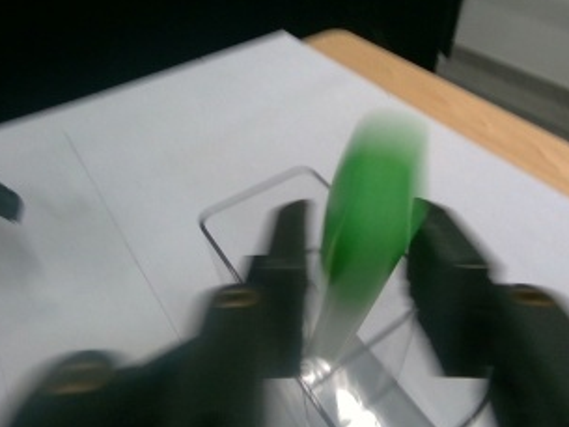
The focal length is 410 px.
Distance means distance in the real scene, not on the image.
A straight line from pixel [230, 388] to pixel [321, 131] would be 36.0 cm long.
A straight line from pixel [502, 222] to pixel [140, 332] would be 26.8 cm long.
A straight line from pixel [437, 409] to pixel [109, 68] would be 85.8 cm long.
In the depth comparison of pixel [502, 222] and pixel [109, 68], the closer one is pixel [502, 222].
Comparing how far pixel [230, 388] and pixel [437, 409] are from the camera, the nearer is pixel [230, 388].
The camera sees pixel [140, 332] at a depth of 26.4 cm.
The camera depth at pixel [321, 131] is 39.5 cm.
